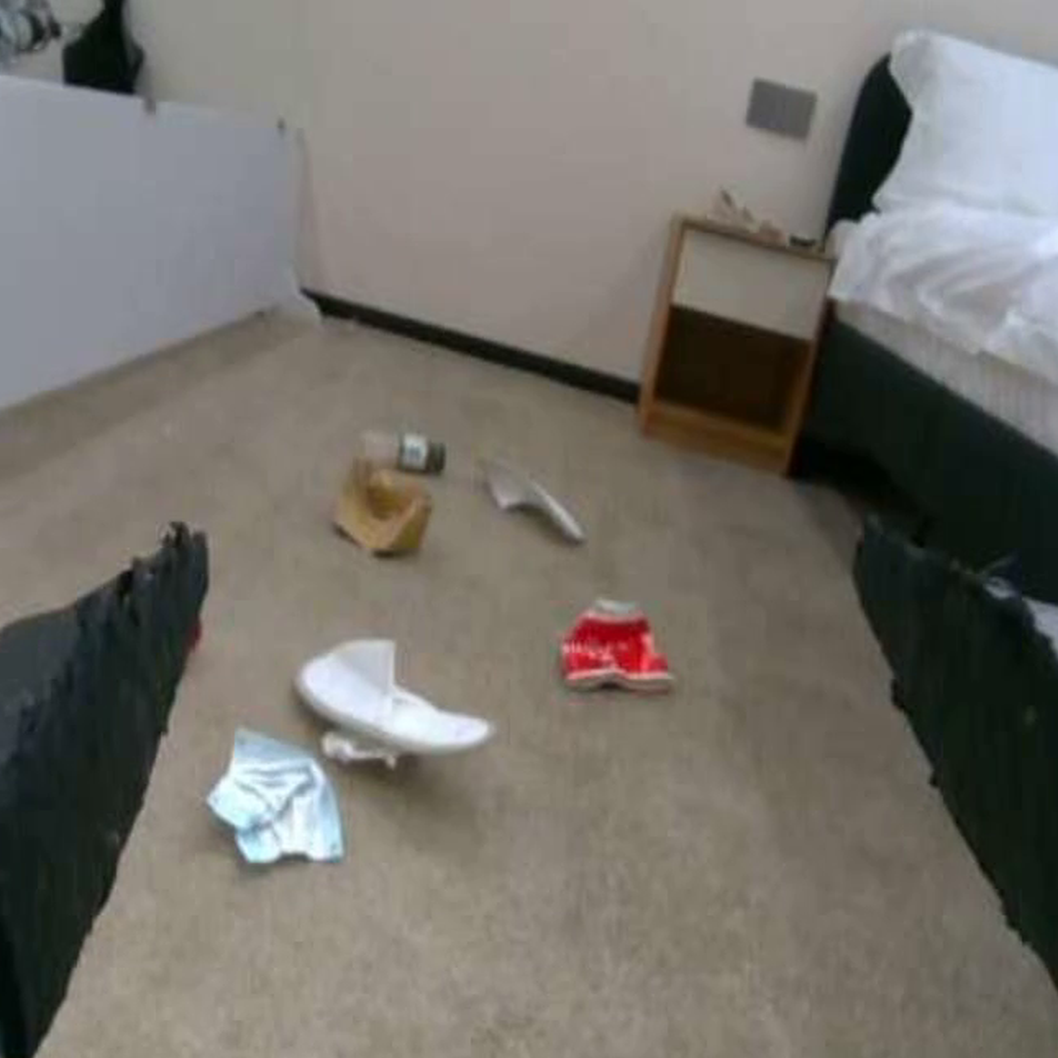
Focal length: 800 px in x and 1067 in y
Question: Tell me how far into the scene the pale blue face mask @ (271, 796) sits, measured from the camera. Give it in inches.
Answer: 29.5 in

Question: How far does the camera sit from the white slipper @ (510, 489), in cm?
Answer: 153.2 cm

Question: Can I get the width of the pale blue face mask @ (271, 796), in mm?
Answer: 119 mm

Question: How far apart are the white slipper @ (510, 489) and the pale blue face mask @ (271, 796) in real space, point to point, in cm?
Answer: 86.9 cm

